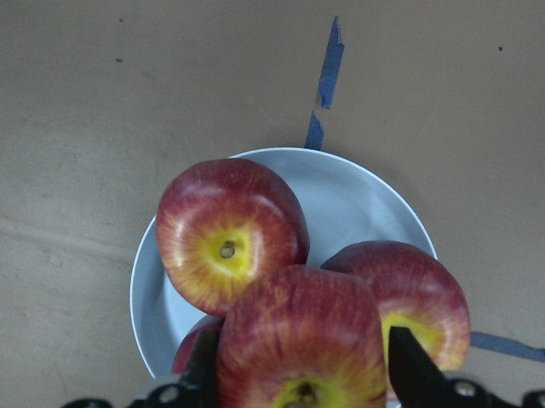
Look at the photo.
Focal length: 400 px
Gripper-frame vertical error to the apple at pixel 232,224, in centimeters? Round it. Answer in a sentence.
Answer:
The gripper's vertical error to the apple at pixel 232,224, expressed in its own frame, is 5 centimeters up.
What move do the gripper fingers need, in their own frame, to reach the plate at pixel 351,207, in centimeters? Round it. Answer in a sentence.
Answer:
Move 3 centimeters to the right, 5 centimeters up and 8 centimeters forward.
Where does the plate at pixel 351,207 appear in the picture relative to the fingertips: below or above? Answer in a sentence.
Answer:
In the picture, the plate at pixel 351,207 is above the fingertips.
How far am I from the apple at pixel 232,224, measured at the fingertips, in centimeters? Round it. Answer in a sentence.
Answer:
The gap is 6 centimeters.
